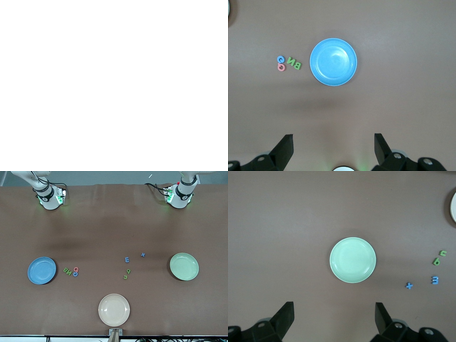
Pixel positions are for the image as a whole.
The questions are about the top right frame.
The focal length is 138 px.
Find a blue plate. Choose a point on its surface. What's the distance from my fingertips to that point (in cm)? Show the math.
Where the fingertips would meet: pixel (333, 136), depth ≈ 16.4 cm
Blue plate: pixel (333, 62), depth ≈ 59.7 cm
Ahead = object depth - fingertip depth = 59.7 - 16.4 = 43.3 cm
Right of the fingertips ≈ -3.0 cm
Down from the fingertips ≈ -16.3 cm
Straight-line distance = √(ahead² + right² + down²) = √(43.3² + (-3.0)² + (-16.3)²) = 46.4 cm
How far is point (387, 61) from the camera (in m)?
0.590
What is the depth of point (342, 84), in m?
0.618
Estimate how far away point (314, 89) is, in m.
0.628
